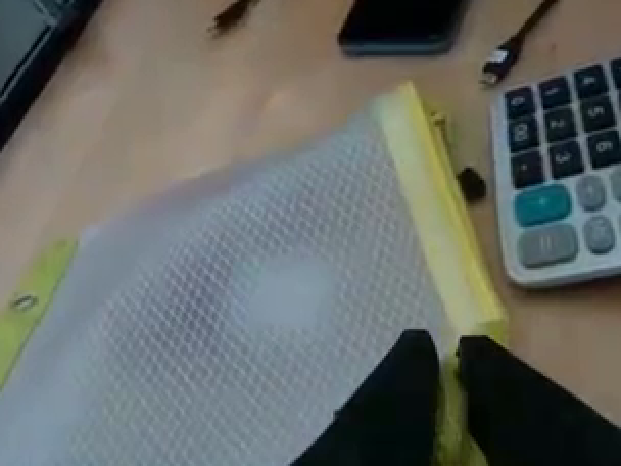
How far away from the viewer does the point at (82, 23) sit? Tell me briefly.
Depth: 57.5 centimeters.

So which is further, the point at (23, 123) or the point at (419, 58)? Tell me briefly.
Farther: the point at (23, 123)

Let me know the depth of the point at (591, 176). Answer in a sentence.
It's 26.6 centimeters away.

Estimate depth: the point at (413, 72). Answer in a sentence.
That's 38.7 centimeters.

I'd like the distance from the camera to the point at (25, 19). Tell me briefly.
About 284.5 centimeters.

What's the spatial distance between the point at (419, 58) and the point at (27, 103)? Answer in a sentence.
That's roughly 31.1 centimeters.

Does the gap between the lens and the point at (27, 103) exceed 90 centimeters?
no

